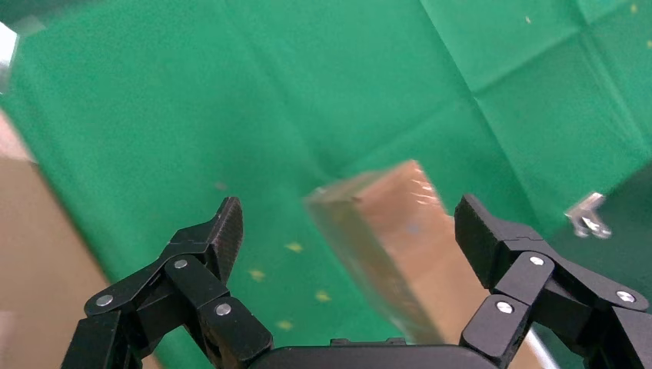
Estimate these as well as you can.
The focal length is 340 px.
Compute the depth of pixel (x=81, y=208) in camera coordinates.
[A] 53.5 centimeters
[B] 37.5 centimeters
B

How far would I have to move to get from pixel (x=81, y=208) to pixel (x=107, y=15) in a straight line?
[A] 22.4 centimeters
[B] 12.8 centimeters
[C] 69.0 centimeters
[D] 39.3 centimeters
A

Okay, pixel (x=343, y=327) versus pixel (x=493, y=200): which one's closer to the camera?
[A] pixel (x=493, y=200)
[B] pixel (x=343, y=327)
B

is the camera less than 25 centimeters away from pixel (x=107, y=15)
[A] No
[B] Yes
A

